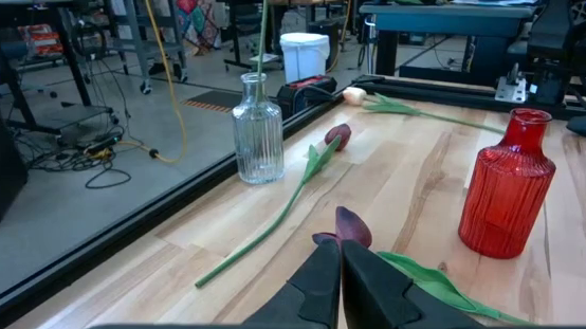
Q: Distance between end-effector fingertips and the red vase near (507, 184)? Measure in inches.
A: Close to 9 in.
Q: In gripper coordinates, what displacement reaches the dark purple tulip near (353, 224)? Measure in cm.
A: You'd move 3 cm to the right, 7 cm down and 18 cm forward.
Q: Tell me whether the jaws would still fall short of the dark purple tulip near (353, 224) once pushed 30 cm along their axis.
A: nope
